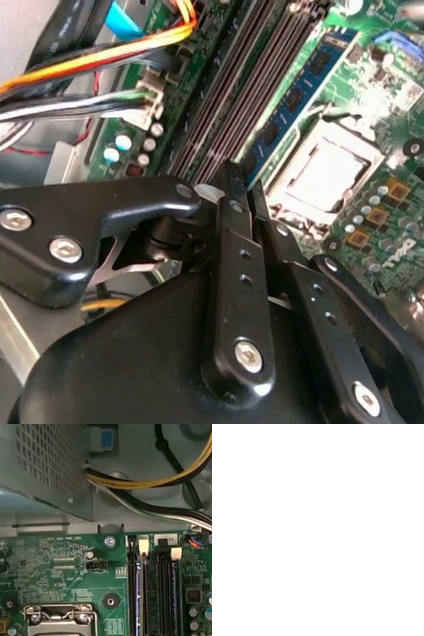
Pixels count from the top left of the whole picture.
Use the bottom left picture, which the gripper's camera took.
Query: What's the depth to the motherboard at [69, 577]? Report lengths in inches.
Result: 7.9 in
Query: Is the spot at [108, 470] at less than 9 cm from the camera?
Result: No
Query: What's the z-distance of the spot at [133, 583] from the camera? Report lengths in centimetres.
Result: 18.9 cm
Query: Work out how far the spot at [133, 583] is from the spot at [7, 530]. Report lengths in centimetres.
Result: 10.2 cm
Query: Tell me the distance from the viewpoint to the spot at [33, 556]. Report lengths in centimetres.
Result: 20.4 cm
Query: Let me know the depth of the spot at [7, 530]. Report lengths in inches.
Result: 8.3 in
